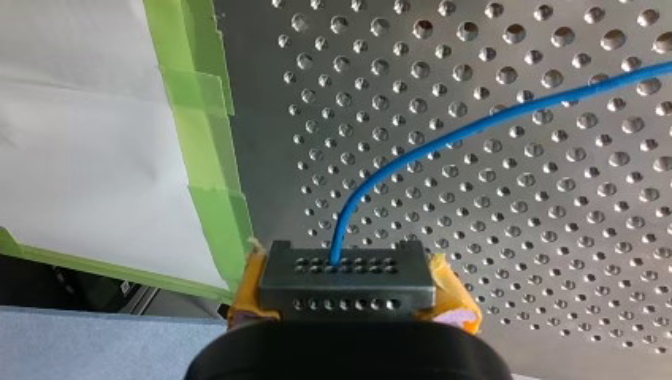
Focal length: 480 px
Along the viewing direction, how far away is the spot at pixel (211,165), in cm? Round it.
Approximately 33 cm.
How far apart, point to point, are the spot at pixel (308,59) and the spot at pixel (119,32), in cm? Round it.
Around 11 cm.
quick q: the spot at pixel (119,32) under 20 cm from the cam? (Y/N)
N
